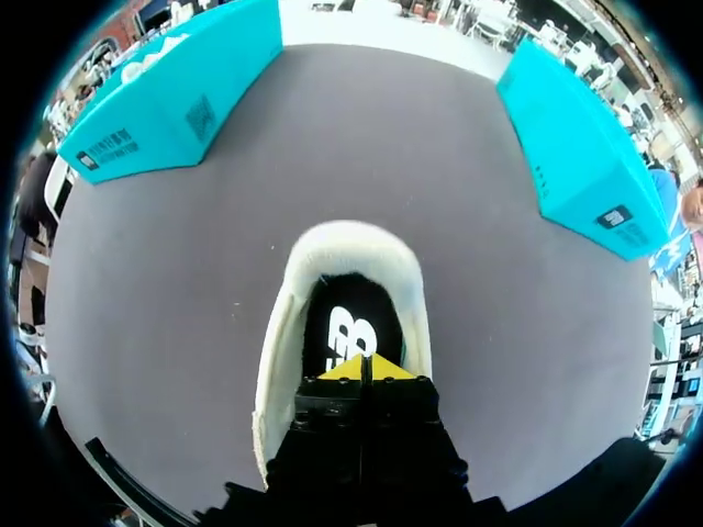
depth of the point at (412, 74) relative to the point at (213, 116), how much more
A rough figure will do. 8 cm
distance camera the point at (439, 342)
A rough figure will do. 18 cm
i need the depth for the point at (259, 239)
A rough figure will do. 18 cm
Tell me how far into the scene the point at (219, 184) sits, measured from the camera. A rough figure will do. 19 cm
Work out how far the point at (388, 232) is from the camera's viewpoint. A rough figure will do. 19 cm
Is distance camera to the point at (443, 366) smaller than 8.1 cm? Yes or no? no
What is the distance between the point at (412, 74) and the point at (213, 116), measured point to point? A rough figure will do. 29 cm
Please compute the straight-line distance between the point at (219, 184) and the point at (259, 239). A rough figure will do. 8 cm
